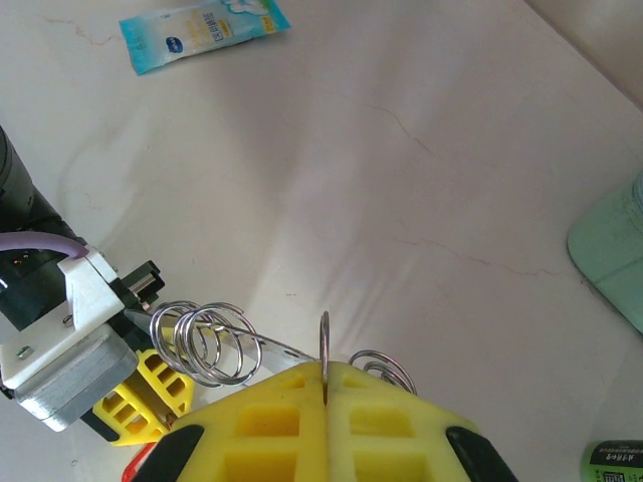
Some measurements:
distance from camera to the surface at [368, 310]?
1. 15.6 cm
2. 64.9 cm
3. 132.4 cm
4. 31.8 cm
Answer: 4.
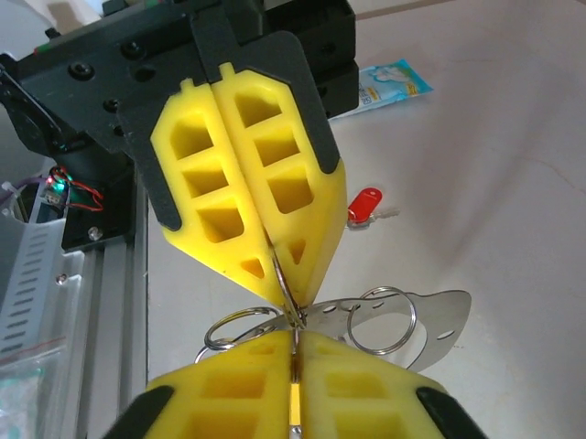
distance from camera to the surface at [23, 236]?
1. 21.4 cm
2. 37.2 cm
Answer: 2.
